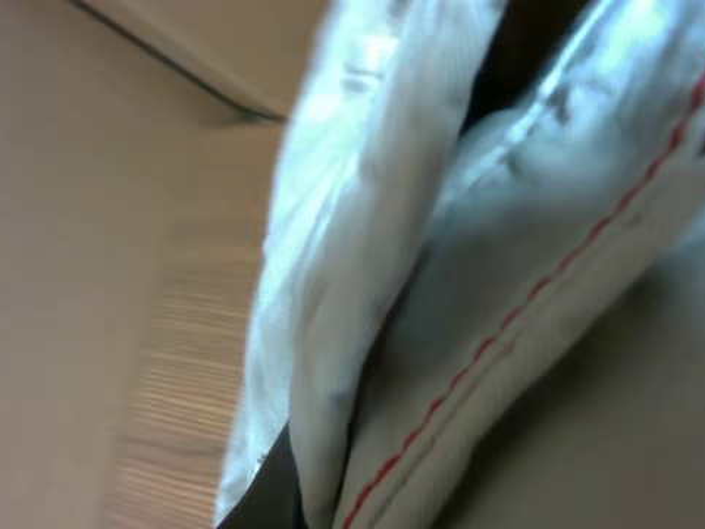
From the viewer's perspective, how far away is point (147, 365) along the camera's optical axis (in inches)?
16.06

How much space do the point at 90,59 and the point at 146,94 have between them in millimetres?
47

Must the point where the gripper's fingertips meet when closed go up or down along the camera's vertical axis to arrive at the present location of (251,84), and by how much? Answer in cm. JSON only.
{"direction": "up", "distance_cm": 16.0}

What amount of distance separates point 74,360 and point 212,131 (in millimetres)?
223

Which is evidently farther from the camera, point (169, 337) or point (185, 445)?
point (169, 337)

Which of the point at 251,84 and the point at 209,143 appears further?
the point at 209,143

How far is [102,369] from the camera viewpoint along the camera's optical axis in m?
0.377

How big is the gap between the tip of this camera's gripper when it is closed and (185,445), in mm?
320

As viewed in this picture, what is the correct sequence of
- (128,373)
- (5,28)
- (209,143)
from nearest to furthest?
(5,28)
(128,373)
(209,143)

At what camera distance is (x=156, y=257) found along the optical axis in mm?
410

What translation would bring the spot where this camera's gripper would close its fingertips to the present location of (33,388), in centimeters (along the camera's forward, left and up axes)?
(24.0, 22.1, -5.0)

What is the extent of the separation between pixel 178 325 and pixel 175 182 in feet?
0.398

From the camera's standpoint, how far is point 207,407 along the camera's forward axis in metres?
0.367

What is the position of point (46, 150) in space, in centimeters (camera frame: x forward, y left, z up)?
(32.9, 20.2, 7.5)

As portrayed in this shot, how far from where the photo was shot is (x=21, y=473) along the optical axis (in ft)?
1.094

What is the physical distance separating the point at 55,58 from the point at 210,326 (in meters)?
0.213

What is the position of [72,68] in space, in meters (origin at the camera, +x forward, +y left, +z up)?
(0.339, 0.191, 0.134)

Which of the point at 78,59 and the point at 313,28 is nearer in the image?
the point at 313,28

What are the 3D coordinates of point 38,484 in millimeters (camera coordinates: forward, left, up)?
(343, 216, -152)

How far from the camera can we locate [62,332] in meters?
0.349

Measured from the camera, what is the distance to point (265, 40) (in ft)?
0.918

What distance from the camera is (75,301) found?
0.356 metres

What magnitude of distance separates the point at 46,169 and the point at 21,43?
7.7cm

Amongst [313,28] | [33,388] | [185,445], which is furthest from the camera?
[185,445]

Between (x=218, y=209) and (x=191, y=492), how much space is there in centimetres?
22.3

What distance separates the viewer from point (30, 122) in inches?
12.57
